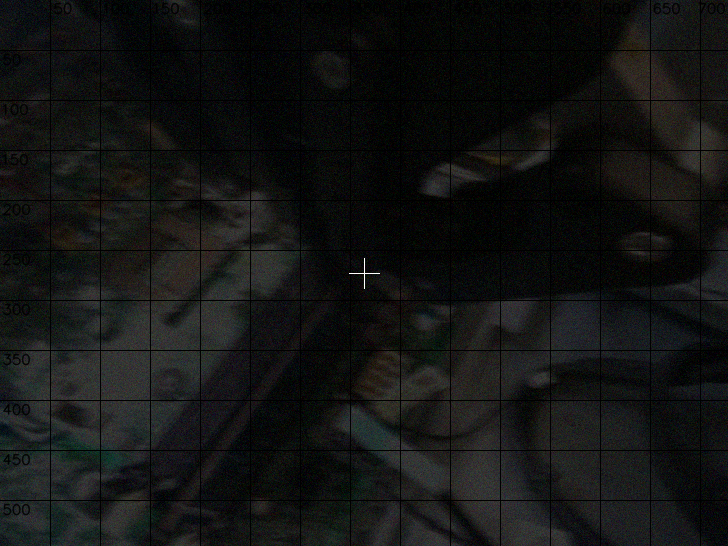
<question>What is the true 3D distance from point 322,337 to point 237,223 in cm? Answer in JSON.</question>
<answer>{"result_cm": 7.1}</answer>
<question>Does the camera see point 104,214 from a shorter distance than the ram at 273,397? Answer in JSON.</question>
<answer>{"result": false}</answer>
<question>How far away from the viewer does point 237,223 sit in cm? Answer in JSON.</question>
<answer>{"result_cm": 19.5}</answer>
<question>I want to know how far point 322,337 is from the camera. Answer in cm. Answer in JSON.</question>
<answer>{"result_cm": 15.7}</answer>
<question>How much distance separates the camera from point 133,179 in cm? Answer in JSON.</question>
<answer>{"result_cm": 20.5}</answer>
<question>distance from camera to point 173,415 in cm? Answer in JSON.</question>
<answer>{"result_cm": 15.7}</answer>
